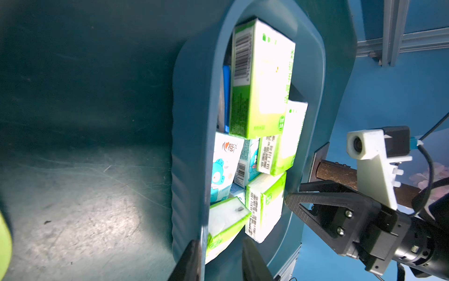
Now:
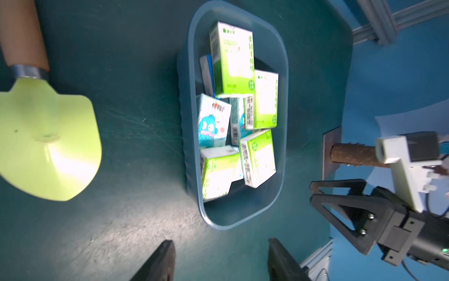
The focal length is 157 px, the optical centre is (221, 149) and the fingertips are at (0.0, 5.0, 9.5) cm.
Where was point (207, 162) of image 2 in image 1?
[211, 240]
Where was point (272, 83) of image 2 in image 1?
[301, 117]
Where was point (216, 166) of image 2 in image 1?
[221, 240]
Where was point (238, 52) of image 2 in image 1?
[274, 75]
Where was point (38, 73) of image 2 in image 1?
out of view
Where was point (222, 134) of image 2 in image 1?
[228, 182]
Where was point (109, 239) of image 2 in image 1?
out of view
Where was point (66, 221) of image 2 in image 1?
out of view
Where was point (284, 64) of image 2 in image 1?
[319, 89]
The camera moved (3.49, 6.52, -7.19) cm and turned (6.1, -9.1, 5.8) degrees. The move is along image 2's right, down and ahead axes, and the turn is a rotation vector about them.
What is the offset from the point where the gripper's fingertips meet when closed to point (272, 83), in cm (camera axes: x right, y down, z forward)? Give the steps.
Match in image 1: (301, 117)
Lens distortion: small
Corrected for the turn = (301, 117) rotated by (-6.1, 9.1, -5.8) degrees = (330, 122)
Parallax in x = 330 - 272 = 58 px
Pixels from centre = 330 - 221 = 109 px
Depth = (focal length * move right - pixels from centre * move ahead) / parallax = (157 * 3.49 - 109 * (-7.19)) / 58 = (547.93 - (-783.71)) / 58 = 1331.64 / 58 = 23.0 cm
Right of the camera ~ 7.5 cm
Down from the camera ~ -9.0 cm
Offset = (right, down, depth) - fingertips = (7.5, -9.0, 23.0) - (0.0, 5.0, 9.5) = (7.5, -14.0, 13.5) cm
Is that point where the fingertips would close? no
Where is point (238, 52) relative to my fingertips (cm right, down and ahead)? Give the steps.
Match in image 1: (274, 75)
Lens distortion: small
Corrected for the turn = (274, 75) rotated by (-6.1, 9.1, -5.8) degrees = (293, 84)
Parallax in x = 293 - 238 = 55 px
Pixels from centre = 293 - 221 = 72 px
Depth = (focal length * move right - pixels from centre * move ahead) / parallax = (157 * 3.49 - 72 * (-7.19)) / 55 = (547.93 - (-517.68)) / 55 = 1065.61 / 55 = 19.4 cm
Right of the camera ~ 2.1 cm
Down from the camera ~ -11.2 cm
Offset = (right, down, depth) - fingertips = (2.1, -11.2, 19.4) - (0.0, 5.0, 9.5) = (2.1, -16.2, 9.9) cm
Is that point where the fingertips would close? no
